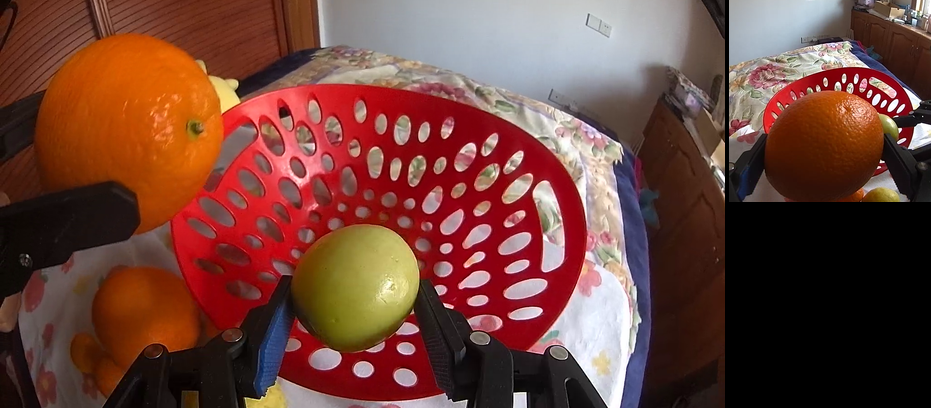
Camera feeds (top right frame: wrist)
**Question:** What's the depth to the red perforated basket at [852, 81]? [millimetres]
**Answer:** 323 millimetres

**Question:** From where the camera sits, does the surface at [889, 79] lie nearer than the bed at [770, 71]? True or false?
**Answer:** True

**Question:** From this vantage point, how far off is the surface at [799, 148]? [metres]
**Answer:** 0.074 metres

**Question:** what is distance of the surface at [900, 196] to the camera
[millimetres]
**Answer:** 201 millimetres

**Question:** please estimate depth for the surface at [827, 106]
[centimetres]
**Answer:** 8.5 centimetres

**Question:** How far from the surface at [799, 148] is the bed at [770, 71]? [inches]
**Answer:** 39.2 inches

